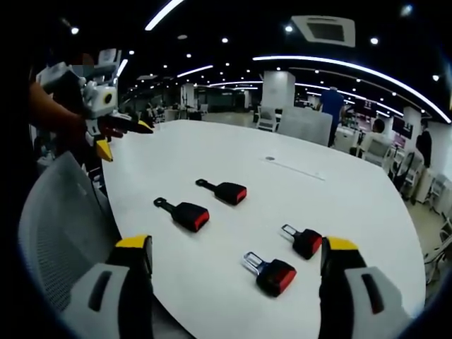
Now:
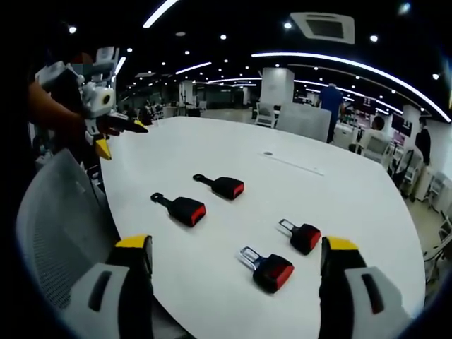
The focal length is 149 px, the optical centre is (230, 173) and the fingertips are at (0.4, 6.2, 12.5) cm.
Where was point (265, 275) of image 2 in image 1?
[269, 280]
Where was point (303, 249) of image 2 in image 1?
[305, 254]
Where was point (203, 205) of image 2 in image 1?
[207, 210]
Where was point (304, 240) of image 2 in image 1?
[307, 245]
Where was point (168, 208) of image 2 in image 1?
[171, 213]
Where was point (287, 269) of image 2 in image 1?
[289, 274]
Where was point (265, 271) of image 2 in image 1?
[268, 276]
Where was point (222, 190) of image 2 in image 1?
[225, 195]
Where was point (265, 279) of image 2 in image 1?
[269, 283]
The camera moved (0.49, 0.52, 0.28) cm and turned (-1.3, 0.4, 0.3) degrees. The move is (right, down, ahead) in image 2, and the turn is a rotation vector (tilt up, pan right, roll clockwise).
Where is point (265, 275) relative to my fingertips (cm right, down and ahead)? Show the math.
In image 1: (269, 280)
Lens distortion: too large to triangulate
Depth ≈ 16.2 cm
Right of the camera ≈ 4.7 cm
Down from the camera ≈ 13.8 cm
Offset = (right, down, depth) − fingertips = (4.7, 13.8, 16.2) − (0.4, 6.2, 12.5) = (4.3, 7.6, 3.7) cm
Would closing now pinch that exact spot? no
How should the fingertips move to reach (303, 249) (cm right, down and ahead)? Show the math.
In image 1: (305, 254)
Lens distortion: too large to triangulate
Depth ≈ 20.6 cm
Right of the camera ≈ 12.2 cm
Down from the camera ≈ 12.9 cm
Offset = (right, down, depth) − fingertips = (12.2, 12.9, 20.6) − (0.4, 6.2, 12.5) = (11.8, 6.7, 8.1) cm
Would closing now pinch that exact spot? no
